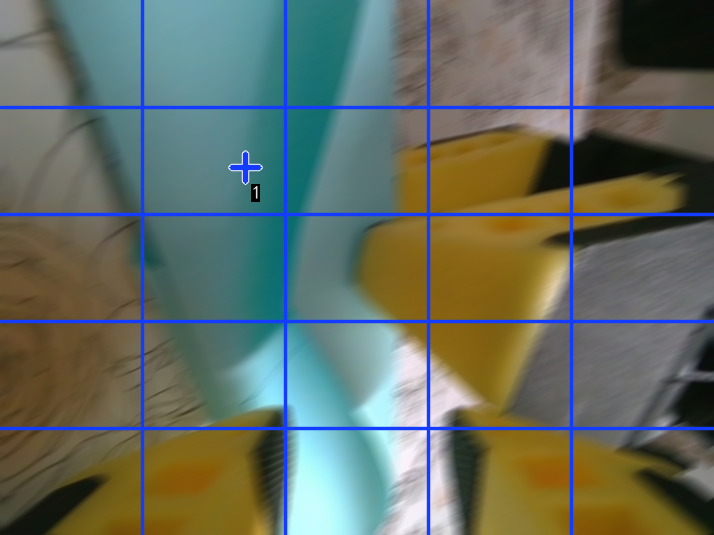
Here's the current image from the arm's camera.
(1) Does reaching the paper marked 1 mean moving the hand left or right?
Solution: left
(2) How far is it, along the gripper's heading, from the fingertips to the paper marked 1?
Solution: 0.7 inches
